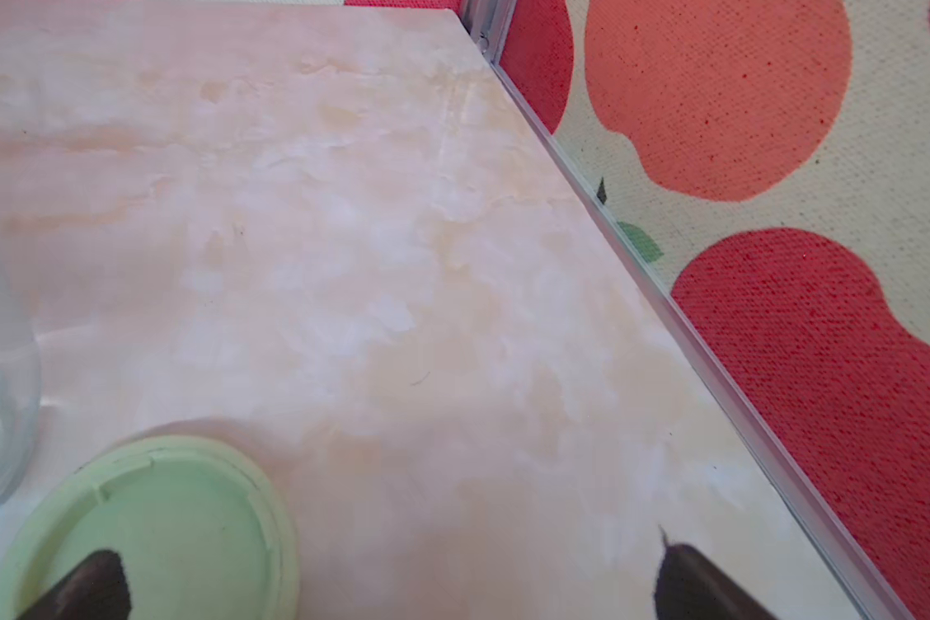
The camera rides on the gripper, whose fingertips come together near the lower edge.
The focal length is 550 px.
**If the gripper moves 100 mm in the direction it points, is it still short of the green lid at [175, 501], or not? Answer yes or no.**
No.

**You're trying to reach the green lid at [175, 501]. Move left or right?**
Left, that's it.

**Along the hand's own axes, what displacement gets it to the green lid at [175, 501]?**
You'd move 65 mm to the left, 47 mm down and 58 mm forward.

